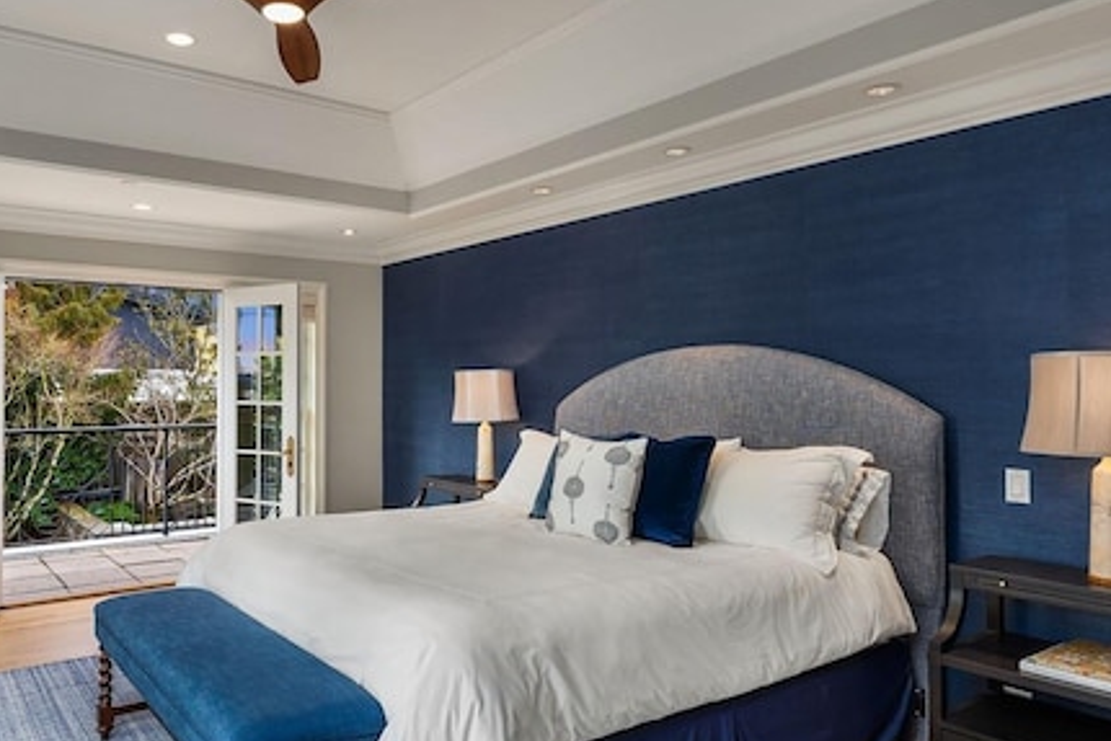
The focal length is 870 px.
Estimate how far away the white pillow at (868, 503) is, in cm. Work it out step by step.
Edge pixels: (873, 467), (863, 546)
Physical size ≈ 31.3 cm
Size in the image = sqrt((873 - 863)^2 + (546 - 467)^2) = 80 px
Distance = focal length * physical size / size in the image = 870 * 31.3 / 80 = 340.4 cm
